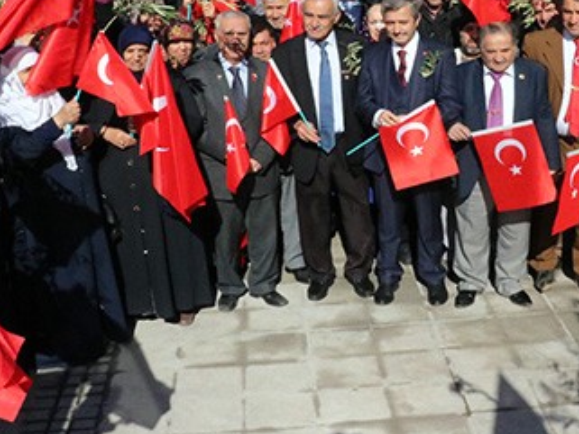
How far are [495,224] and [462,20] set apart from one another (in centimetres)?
164

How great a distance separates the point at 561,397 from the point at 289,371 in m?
1.55

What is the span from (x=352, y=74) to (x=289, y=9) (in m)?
1.27

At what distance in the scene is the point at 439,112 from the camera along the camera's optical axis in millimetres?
6306

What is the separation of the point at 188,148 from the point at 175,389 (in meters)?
1.43

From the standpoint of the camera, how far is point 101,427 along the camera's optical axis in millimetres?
5539

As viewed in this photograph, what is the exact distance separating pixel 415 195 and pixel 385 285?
66cm

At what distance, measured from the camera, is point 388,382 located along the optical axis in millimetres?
5766

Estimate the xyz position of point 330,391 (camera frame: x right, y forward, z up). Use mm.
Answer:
(233, 5707, -966)

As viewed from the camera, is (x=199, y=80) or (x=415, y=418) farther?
(x=199, y=80)

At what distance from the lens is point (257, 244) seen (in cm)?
693

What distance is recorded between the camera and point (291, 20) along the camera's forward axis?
757 centimetres

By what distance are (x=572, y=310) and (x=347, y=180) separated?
1703 mm

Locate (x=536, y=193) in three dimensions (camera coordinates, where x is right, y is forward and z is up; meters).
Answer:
(1.55, 6.33, 0.15)

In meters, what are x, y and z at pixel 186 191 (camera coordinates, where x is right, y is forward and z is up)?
(-0.61, 6.24, 0.15)

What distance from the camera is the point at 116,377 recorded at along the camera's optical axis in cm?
607

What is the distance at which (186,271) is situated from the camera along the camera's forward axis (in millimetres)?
6629

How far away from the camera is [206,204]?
6.76 metres

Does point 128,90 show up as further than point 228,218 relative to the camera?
No

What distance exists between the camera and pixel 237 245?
22.6 ft
